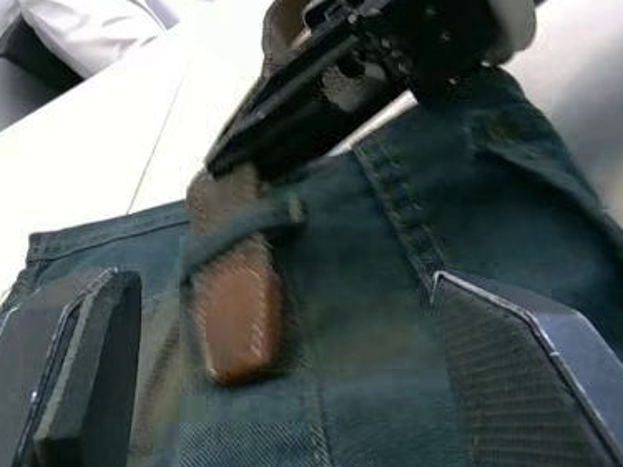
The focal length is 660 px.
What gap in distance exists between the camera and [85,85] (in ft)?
2.52

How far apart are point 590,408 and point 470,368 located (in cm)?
2.6

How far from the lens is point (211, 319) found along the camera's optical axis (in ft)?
0.76

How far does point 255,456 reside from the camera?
178 millimetres

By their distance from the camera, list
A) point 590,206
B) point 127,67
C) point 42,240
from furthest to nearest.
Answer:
1. point 127,67
2. point 42,240
3. point 590,206

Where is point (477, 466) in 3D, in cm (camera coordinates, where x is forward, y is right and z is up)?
(8.7, 2.2, -3.1)

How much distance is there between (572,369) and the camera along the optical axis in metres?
0.07

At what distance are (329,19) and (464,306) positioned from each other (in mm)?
186

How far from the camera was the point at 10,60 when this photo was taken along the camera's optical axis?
0.84 m

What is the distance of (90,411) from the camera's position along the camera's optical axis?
60mm

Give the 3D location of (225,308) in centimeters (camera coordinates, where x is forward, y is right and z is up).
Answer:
(23.2, -3.1, -2.7)

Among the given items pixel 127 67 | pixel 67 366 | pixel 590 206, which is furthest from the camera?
pixel 127 67

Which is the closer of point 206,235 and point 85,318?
point 85,318

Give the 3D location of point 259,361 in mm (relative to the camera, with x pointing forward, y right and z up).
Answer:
(209, -17, -41)

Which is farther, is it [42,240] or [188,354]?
[42,240]

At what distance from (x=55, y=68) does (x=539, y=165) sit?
81.9cm

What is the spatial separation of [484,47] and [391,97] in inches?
1.51

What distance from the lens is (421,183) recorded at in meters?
0.24

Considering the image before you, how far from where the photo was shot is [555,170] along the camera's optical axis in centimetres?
21.7

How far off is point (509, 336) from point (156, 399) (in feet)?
0.63

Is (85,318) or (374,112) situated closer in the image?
(85,318)

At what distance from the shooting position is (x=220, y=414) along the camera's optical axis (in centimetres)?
20.4

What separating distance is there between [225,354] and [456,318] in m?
0.14
